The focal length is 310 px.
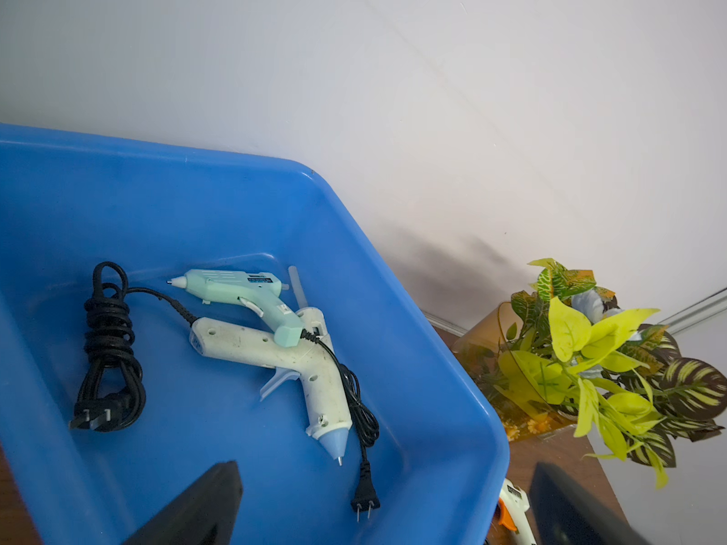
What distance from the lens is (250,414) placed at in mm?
296

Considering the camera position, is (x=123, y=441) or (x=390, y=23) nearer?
(x=123, y=441)

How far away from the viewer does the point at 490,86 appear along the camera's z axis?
0.34 metres

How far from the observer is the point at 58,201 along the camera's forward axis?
0.787ft

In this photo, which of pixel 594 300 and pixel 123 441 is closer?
pixel 123 441

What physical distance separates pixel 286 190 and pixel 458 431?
32.6cm

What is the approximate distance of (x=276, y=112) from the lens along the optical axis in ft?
1.17

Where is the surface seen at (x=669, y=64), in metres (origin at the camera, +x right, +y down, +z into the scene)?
(0.328, -0.208, 0.327)

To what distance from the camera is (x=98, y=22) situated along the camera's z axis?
30.3 cm

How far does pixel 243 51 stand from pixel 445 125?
22.2 cm

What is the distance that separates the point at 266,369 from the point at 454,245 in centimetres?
33.0

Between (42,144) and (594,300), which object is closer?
(42,144)

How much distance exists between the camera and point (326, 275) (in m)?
0.40

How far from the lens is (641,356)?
0.34 metres

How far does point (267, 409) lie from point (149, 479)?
10.3 cm

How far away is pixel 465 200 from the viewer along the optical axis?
0.43 meters

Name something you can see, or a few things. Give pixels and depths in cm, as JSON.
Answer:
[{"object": "mint gun", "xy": [236, 292], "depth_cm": 33.6}, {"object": "white gun", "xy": [283, 359], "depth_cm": 31.8}]

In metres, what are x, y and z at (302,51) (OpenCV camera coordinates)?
(-0.059, -0.202, 0.319)
